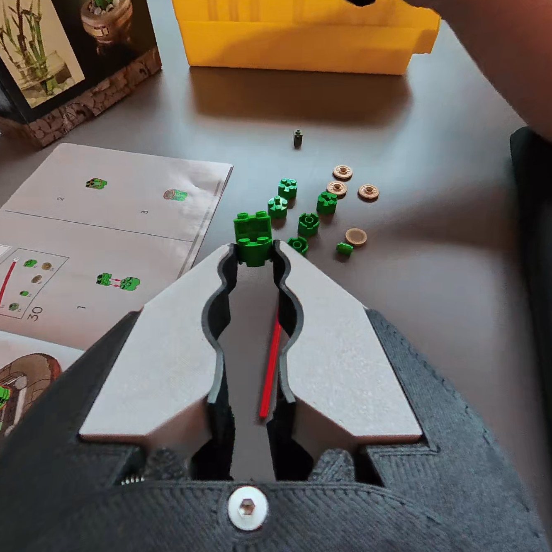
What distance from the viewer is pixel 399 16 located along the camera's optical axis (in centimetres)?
35.0

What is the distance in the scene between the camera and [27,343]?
19.1 centimetres

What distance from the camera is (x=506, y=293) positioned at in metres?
0.24

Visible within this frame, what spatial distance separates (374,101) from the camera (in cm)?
37.7

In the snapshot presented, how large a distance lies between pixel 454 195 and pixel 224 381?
0.28 m

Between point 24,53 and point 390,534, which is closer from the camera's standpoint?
point 390,534

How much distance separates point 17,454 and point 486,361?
0.23m

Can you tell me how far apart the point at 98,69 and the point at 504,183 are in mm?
402

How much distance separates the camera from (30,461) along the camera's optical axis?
58mm

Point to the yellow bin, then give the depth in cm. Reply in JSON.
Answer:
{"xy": [295, 37], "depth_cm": 37.6}

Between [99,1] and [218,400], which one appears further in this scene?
[99,1]

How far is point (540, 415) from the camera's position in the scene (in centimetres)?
19.0

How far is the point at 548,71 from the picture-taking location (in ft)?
0.79

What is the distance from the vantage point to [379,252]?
0.25m

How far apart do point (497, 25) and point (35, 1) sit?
0.35 metres

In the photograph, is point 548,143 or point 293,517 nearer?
point 293,517

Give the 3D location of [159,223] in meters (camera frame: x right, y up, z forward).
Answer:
(-0.094, 0.042, 0.262)

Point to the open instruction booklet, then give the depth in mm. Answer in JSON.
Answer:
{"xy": [101, 235], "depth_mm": 253}

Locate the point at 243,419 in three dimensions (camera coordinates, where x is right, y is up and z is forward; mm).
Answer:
(-18, -79, 182)
